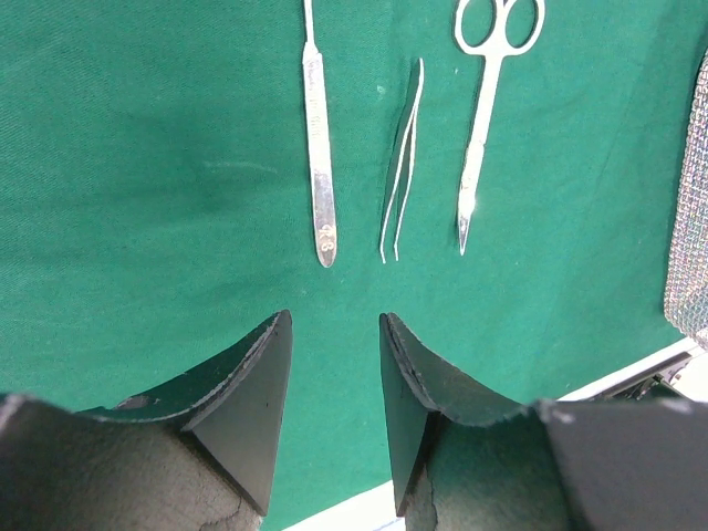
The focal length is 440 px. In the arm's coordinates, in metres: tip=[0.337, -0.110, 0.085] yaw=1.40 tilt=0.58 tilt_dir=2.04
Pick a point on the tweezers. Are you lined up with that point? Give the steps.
Tweezers: pixel (404, 152)
Going straight down, the gripper lands at: (273, 237)
Gap right in the picture ≈ 0.065 m
Gap up in the picture ≈ 0.033 m
Picture right, in the arm's axes = (cos(yaw), sin(yaw)) = (cos(1.40), sin(1.40)) = (0.170, 0.985)
Picture up, in the arm's axes = (-sin(yaw), cos(yaw)) = (-0.985, 0.170)
Move = gap right × picture right + gap up × picture up = 0.065 × (0.170, 0.985) + 0.033 × (-0.985, 0.170) = (-0.021, 0.070) m
New position = tip + move = (0.337, -0.110) + (-0.021, 0.070) = (0.316, -0.040) m
Length of the move = √((-0.021)² + 0.070²) = 0.073 m
Lined up (within 0.02 m)? 0.073 ≥ 0.02, so no
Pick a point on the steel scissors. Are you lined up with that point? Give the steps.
Steel scissors: pixel (495, 47)
Going straight down, the gripper lands at: (273, 237)
Gap right in the picture ≈ 0.115 m
Gap up in the picture ≈ 0.076 m
Picture right, in the arm's axes = (cos(yaw), sin(yaw)) = (cos(1.40), sin(1.40)) = (0.170, 0.985)
Picture up, in the arm's axes = (-sin(yaw), cos(yaw)) = (-0.985, 0.170)
Move = gap right × picture right + gap up × picture up = 0.115 × (0.170, 0.985) + 0.076 × (-0.985, 0.170) = (-0.055, 0.126) m
New position = tip + move = (0.337, -0.110) + (-0.055, 0.126) = (0.282, 0.016) m
Length of the move = √((-0.055)² + 0.126²) = 0.137 m
Lined up (within 0.02 m)? 0.137 ≥ 0.02, so no
